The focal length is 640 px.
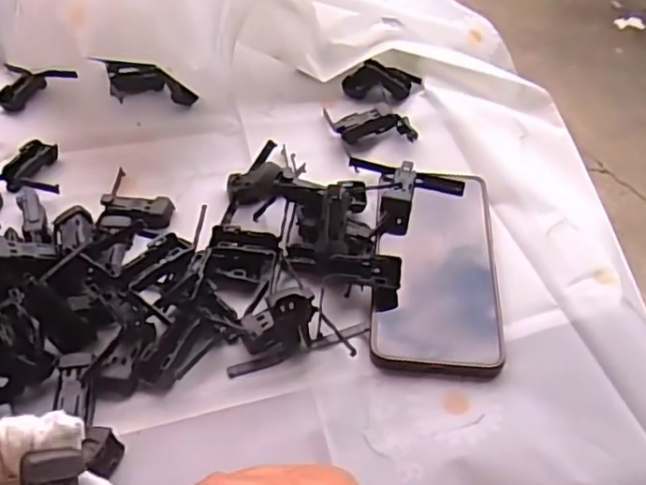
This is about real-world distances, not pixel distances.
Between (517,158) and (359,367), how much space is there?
0.229 meters

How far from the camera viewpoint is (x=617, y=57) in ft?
5.550

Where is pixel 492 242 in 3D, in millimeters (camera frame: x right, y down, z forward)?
(115, 0, 431)

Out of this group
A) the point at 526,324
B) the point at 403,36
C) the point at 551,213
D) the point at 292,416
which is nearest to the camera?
the point at 292,416

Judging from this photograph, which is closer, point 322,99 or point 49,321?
point 49,321

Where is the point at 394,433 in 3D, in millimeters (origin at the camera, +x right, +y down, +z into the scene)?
(38, 102, 342)

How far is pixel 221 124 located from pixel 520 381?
1.010 ft

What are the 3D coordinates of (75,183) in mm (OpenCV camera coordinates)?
(-179, -43, 462)

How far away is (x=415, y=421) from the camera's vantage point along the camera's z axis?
346 millimetres

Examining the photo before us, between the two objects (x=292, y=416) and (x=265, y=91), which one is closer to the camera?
(x=292, y=416)

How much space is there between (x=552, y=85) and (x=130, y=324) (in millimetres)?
1431

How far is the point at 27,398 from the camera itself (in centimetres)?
35.4

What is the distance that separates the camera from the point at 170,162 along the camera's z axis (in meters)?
0.491

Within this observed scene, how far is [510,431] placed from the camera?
33.8 centimetres

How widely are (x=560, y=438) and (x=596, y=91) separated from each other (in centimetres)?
143.4

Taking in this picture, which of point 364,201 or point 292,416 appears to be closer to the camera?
point 292,416

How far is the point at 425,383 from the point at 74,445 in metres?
0.194

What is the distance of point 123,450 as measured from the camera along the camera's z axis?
33.1 centimetres

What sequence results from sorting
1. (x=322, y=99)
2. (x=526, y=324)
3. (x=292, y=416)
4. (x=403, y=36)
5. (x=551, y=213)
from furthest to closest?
(x=403, y=36) → (x=322, y=99) → (x=551, y=213) → (x=526, y=324) → (x=292, y=416)

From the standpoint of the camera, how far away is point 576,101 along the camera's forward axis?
1.533 m

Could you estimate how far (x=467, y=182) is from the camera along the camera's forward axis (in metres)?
0.468

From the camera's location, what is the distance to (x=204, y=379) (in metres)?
0.362

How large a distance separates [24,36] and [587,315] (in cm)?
51.0
